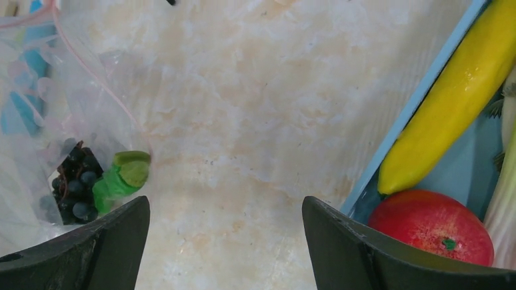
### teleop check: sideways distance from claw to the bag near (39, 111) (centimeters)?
28.4 cm to the left

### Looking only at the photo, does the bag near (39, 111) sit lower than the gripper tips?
no

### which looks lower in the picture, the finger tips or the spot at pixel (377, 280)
the spot at pixel (377, 280)

